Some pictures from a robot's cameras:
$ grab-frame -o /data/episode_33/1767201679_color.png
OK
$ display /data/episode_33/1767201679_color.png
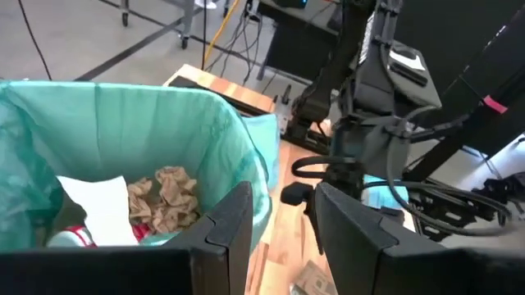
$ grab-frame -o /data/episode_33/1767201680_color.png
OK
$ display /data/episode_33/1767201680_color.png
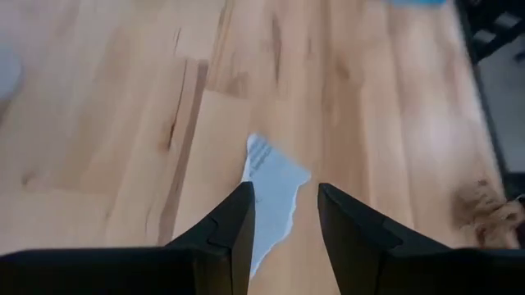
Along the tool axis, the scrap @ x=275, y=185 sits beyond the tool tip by 111 millimeters.
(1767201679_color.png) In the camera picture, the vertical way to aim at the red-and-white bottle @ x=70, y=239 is down.
